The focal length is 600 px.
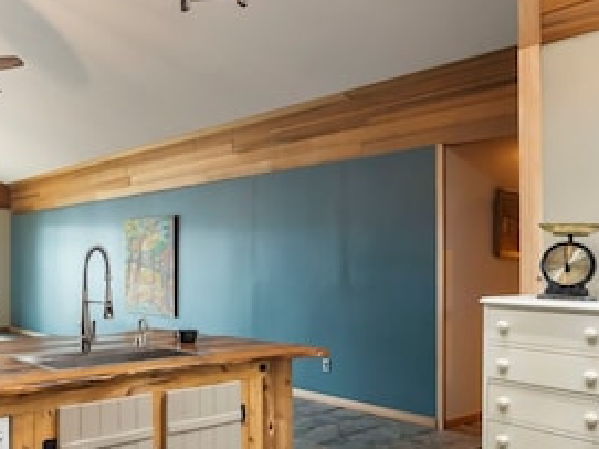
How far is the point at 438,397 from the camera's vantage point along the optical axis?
499 centimetres

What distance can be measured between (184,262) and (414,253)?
2.95 meters

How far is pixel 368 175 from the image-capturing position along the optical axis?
18.1ft

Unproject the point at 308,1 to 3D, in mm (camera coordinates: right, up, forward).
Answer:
(-2, 1486, 4267)

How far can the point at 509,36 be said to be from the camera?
4.61m

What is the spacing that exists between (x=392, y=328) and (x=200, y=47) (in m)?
2.81

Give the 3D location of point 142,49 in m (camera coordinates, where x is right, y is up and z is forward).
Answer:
(-1.38, 1.50, 5.07)

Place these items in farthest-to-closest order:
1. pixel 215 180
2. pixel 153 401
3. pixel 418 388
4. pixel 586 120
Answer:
pixel 215 180
pixel 418 388
pixel 586 120
pixel 153 401

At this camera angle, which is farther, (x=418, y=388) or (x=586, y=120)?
(x=418, y=388)

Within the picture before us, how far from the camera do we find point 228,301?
6533mm

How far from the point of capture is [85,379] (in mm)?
1988

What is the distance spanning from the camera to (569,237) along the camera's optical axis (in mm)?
2744

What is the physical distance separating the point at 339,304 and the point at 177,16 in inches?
111

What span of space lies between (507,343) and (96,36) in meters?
4.00

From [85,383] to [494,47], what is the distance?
3.83 m

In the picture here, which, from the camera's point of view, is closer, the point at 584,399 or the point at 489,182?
the point at 584,399

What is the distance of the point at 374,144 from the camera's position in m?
5.51

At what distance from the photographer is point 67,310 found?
8.77 m

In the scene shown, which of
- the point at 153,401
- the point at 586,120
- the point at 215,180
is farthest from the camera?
the point at 215,180

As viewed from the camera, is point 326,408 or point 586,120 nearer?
point 586,120

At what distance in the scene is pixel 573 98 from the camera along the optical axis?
2.87 meters

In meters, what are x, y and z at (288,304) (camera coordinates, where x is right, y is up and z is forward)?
(-0.17, -0.79, 5.98)

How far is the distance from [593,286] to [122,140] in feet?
18.3
